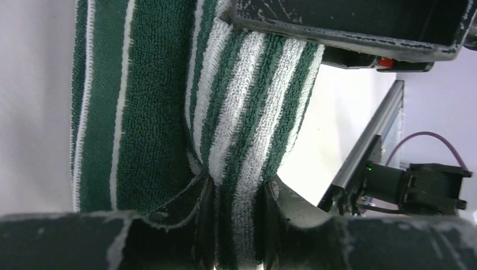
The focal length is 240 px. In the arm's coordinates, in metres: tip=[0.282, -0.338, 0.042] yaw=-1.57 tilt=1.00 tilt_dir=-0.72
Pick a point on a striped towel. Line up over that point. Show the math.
Striped towel: pixel (167, 64)
Where the gripper would land: (204, 155)
Offset right in the image ~ -0.036 m
Offset up in the image ~ 0.060 m
Image right, in the arm's axes = (cos(yaw), sin(yaw)) = (cos(-1.57), sin(-1.57)) = (0.001, -1.000)
Image up, in the arm's axes = (-sin(yaw), cos(yaw)) = (1.000, 0.001)
Move = offset right * image right + offset up * image up = -0.036 * (0.001, -1.000) + 0.060 * (1.000, 0.001) = (0.060, 0.036) m
Target = tip + move = (0.282, -0.338) + (0.060, 0.036) = (0.342, -0.302) m
Length of the move = sqrt(0.060**2 + 0.036**2) = 0.070 m
Lined up already (within 0.02 m)? 0.070 >= 0.02, so no
